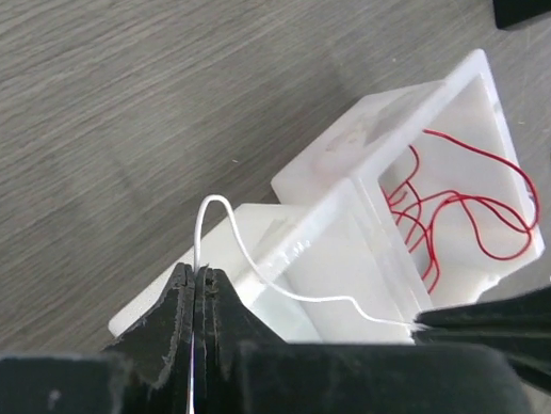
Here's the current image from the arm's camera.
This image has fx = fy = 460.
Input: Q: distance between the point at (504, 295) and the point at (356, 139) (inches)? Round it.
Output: It's about 12 in.
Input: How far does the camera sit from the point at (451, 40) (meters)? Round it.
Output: I'd say 0.38 m.
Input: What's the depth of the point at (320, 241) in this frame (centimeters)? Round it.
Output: It's 23 cm away.
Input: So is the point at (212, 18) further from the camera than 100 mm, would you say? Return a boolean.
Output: true
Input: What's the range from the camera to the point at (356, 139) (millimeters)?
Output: The camera is 249 mm from the point at (356, 139).
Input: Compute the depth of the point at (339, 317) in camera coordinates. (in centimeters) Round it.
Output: That's 27 cm.
